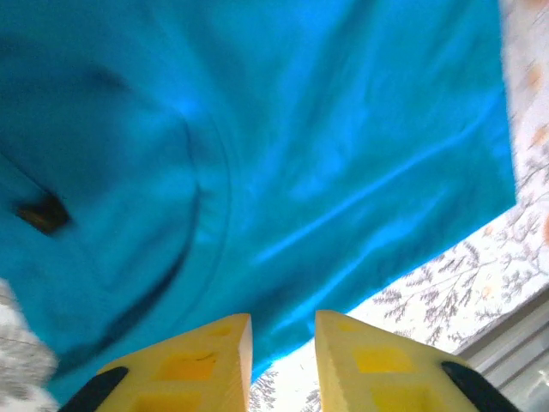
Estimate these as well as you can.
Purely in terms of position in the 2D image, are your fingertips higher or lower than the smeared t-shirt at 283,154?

lower

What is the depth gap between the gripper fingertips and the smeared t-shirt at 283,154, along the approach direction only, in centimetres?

roughly 9.0 centimetres

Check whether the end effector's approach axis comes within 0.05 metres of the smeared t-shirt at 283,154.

yes

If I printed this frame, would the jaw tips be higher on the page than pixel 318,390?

yes

